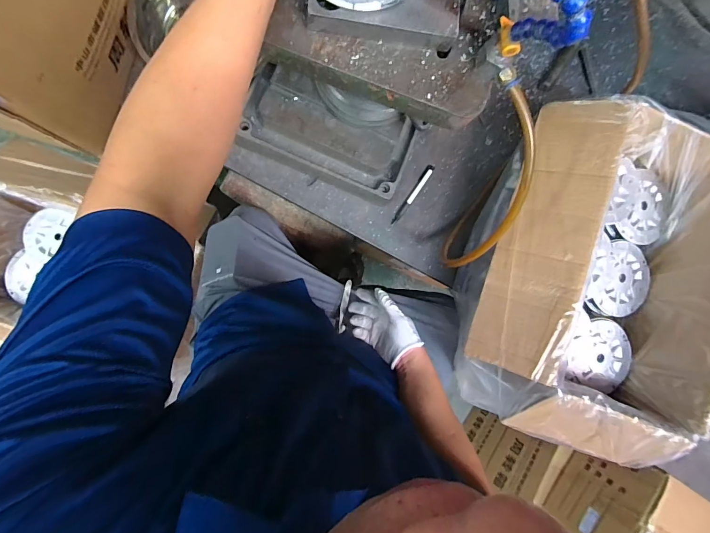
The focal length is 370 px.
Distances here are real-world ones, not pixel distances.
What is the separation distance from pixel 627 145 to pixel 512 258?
301 mm

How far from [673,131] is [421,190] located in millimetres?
385

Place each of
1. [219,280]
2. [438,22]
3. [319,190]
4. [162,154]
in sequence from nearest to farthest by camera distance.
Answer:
[162,154] → [438,22] → [219,280] → [319,190]

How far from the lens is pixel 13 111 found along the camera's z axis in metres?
0.452

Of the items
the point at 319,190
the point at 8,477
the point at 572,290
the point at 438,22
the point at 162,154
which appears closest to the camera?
the point at 8,477

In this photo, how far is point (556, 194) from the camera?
576mm

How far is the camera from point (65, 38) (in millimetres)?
458

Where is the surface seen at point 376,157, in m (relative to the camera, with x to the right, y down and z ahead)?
(0.036, -0.188, 0.629)

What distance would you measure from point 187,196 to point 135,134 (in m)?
0.056

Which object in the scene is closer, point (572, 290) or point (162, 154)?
point (162, 154)

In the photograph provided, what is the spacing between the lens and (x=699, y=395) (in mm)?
563

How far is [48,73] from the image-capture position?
458 millimetres

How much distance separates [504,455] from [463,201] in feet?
2.778

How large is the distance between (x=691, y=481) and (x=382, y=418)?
207.8 cm

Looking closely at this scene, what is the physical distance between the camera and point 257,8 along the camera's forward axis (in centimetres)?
28.3

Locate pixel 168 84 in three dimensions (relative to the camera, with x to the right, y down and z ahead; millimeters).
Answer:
(-140, -137, 266)

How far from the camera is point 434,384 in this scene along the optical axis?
56.7 cm

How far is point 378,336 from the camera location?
2.102 ft

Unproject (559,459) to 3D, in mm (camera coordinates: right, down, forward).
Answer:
(543, 516, 1015)

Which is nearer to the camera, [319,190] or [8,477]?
[8,477]

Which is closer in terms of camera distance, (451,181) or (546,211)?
(546,211)

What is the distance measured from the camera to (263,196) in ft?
3.130

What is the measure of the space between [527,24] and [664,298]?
595 millimetres
